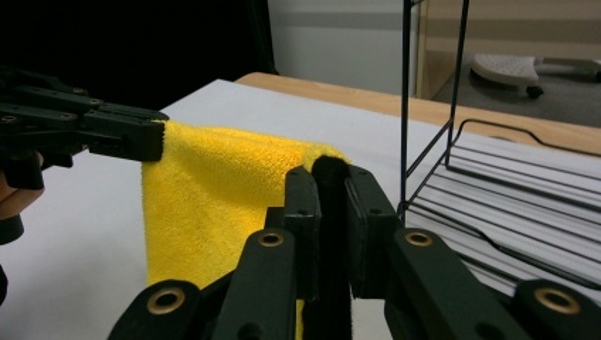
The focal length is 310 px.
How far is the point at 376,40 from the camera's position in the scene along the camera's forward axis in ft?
4.878

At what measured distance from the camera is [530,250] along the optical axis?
247 millimetres

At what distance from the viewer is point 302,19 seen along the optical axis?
1.673 m

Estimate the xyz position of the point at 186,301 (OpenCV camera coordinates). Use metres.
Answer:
(-0.019, 0.023, 0.053)

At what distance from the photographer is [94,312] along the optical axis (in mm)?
273

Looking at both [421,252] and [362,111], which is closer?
[421,252]

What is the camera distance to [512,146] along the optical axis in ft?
1.141

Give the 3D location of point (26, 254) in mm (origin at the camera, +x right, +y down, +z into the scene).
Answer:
(-312, 97, 349)

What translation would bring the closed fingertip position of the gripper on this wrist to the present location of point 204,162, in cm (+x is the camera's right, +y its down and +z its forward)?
(-5.8, -1.0, 4.8)

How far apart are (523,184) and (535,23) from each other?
1166 mm

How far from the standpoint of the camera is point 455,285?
53mm

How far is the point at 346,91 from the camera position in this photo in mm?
578

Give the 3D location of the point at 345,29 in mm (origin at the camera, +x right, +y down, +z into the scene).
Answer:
(228, -711, 1552)

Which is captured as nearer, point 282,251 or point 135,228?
point 282,251

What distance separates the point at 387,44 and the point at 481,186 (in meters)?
1.331

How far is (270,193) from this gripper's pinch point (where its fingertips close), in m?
0.027

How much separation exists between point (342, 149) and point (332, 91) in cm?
22.6

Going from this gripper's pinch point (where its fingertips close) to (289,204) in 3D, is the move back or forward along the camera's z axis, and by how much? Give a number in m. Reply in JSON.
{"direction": "back", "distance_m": 0.035}

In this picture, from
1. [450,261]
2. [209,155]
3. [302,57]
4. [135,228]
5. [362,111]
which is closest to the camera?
[450,261]

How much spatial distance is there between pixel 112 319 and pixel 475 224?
33.0cm

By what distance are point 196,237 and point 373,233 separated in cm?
12.2

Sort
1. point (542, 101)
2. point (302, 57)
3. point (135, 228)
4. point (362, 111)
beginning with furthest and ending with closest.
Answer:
point (302, 57) → point (542, 101) → point (362, 111) → point (135, 228)

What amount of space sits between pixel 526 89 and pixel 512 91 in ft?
0.217

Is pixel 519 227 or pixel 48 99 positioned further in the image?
pixel 519 227

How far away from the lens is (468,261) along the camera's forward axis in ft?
0.814

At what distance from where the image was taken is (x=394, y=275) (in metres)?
0.070

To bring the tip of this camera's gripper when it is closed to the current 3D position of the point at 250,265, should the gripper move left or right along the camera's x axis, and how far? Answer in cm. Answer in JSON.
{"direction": "left", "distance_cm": 1.8}
